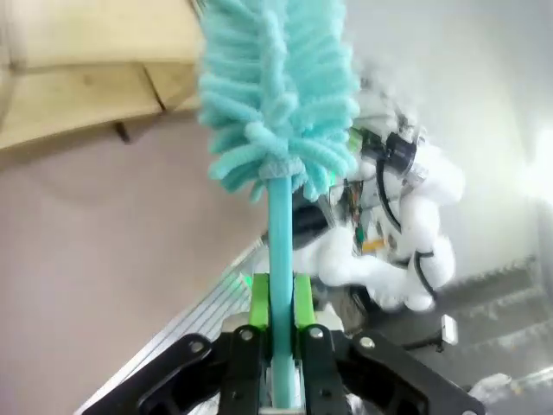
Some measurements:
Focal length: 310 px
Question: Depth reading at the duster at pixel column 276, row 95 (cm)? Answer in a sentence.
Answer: From the look of it, the duster at pixel column 276, row 95 is 11.2 centimeters from the camera.

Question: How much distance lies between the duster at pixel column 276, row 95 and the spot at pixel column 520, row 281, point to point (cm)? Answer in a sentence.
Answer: The spot at pixel column 520, row 281 lies at a distance from the duster at pixel column 276, row 95 of about 422.8 centimeters.

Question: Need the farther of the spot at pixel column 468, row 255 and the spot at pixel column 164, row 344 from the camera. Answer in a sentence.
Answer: Checking the spot at pixel column 468, row 255 against the spot at pixel column 164, row 344, the farther from the camera turns out to be the spot at pixel column 468, row 255.

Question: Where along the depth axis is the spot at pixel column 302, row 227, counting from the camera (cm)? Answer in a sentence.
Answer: Looking through the camera, the spot at pixel column 302, row 227 is about 256.6 centimeters away.

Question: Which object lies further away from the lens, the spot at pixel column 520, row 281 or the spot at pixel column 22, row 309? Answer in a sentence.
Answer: Between the spot at pixel column 520, row 281 and the spot at pixel column 22, row 309, the more distant from the lens is the spot at pixel column 520, row 281.

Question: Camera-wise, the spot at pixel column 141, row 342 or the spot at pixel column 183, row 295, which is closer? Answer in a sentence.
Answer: Of the spot at pixel column 141, row 342 and the spot at pixel column 183, row 295, the camera is closer to the spot at pixel column 141, row 342.

